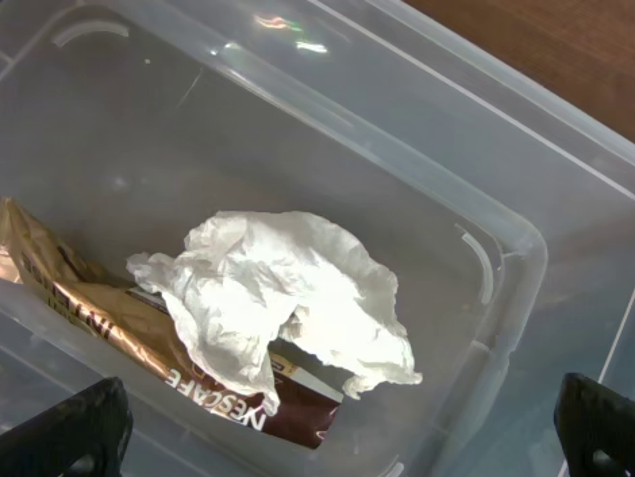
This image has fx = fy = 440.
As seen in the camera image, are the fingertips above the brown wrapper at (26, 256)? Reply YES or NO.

NO

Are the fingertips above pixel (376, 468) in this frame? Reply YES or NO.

YES

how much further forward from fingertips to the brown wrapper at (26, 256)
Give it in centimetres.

9.4 cm

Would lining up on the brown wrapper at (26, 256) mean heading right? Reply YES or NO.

NO

